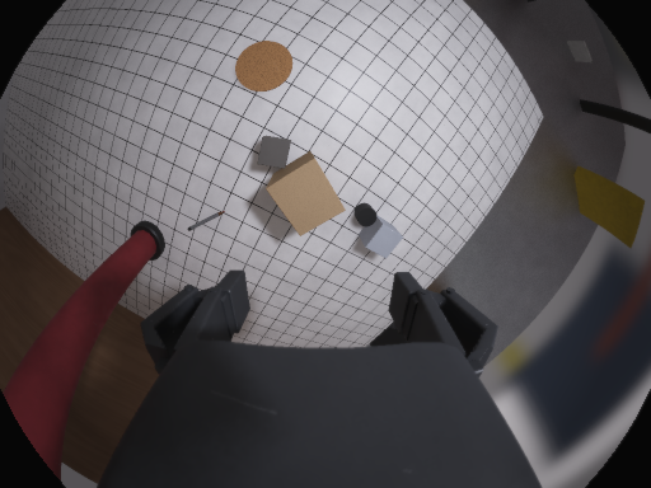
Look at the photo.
Find the depth of the box at x=304, y=193. Use m. 0.28
does the coaster at x=263, y=66 exceed 0.1 meters in distance from the camera Yes.
What's the depth to the cube at x=274, y=151 (m)? 0.30
Distance of the cap at x=365, y=214 from the lens (m)? 0.39
How far back from the lens is the pencil at x=205, y=220 (m)? 0.37
Please tell me the depth of the block at x=380, y=237 as seen from the camera. Use m. 0.39
For this image, determine the depth of the spot at x=99, y=189. Use m. 0.30
Range to the spot at x=399, y=102 (m)? 0.32
